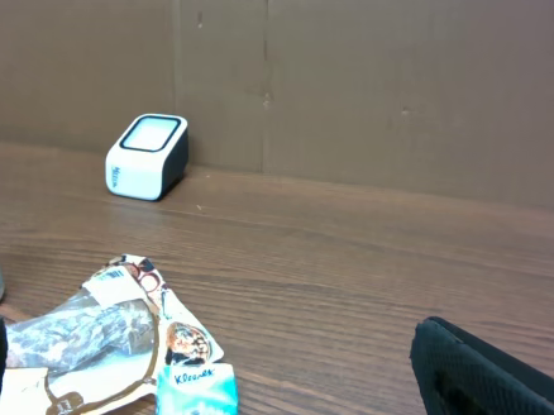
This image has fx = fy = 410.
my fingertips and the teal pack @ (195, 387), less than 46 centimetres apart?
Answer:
yes
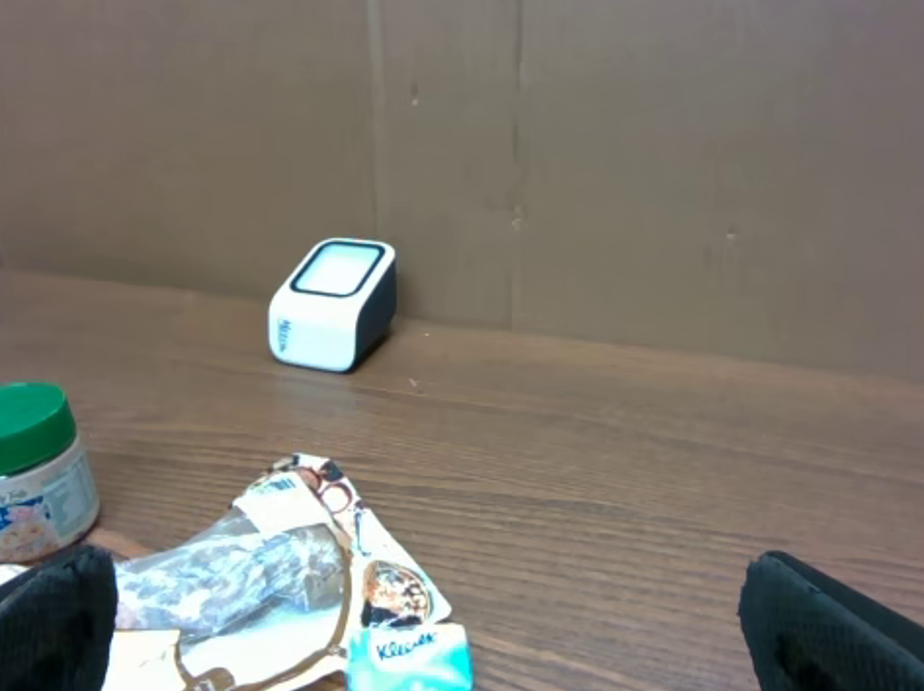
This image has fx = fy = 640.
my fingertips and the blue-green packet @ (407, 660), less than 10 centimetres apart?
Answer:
no
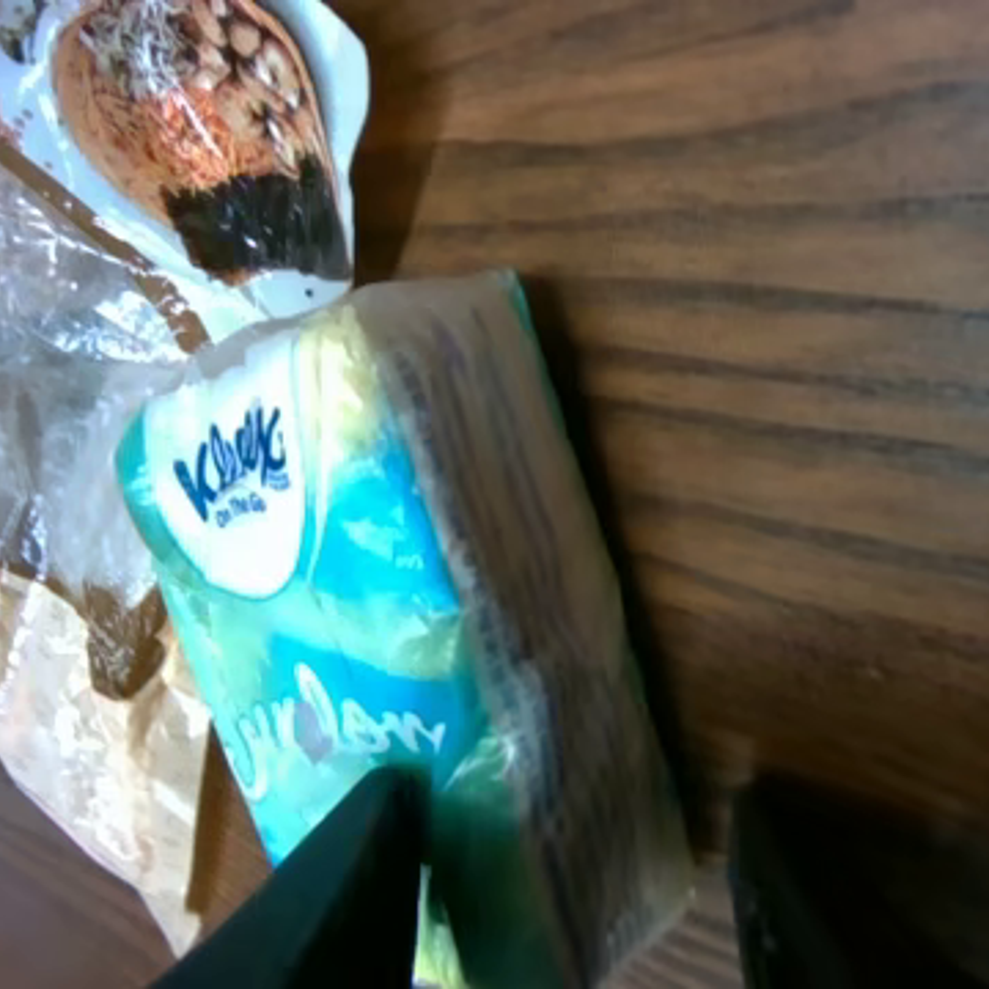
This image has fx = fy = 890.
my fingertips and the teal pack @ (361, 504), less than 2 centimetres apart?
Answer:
no
